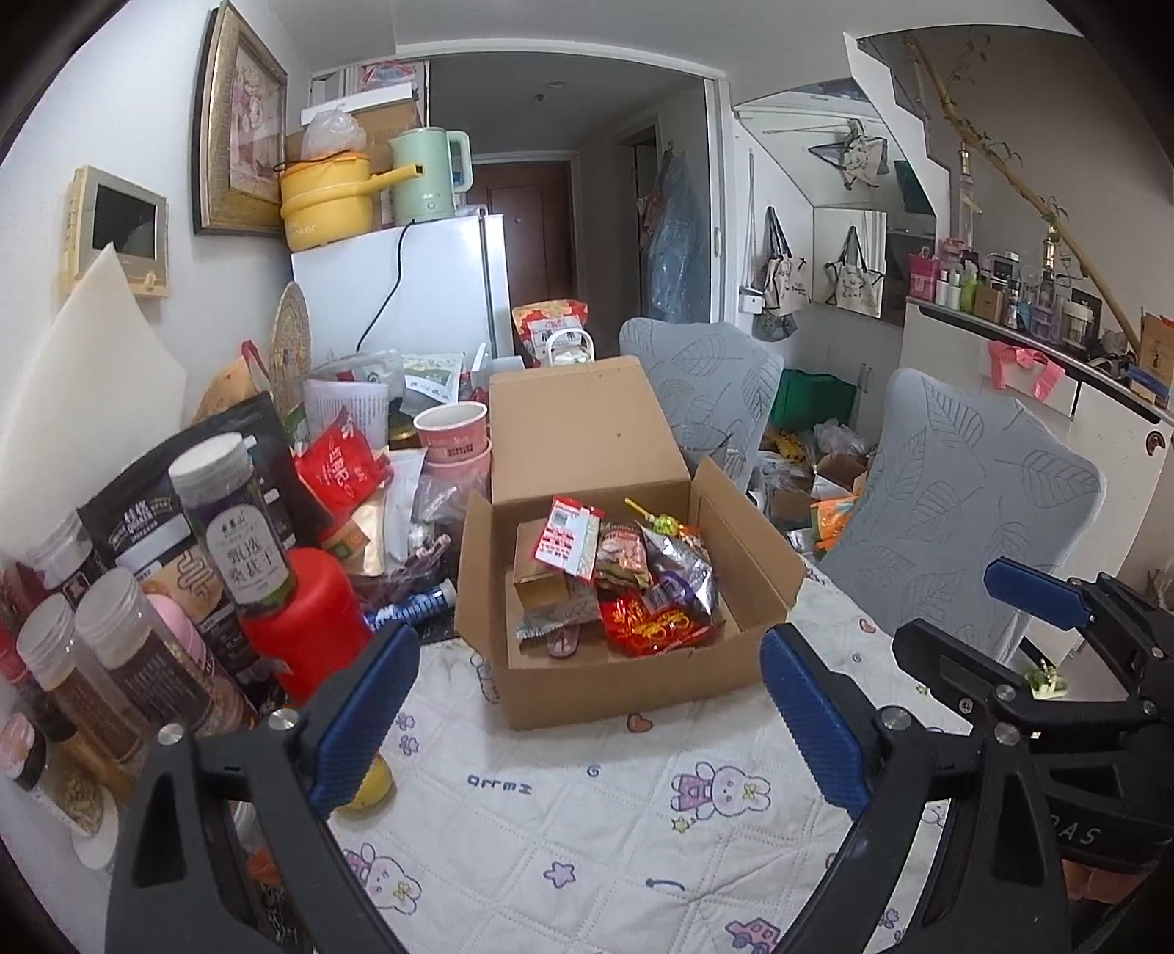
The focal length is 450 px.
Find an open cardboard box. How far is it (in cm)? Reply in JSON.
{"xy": [624, 687], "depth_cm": 31.9}
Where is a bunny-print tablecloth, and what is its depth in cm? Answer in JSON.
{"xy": [588, 823], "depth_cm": 26.6}
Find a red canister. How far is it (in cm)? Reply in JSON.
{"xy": [309, 624], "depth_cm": 26.7}
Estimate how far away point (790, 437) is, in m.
2.201
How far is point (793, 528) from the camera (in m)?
1.583
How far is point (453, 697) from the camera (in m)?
0.370
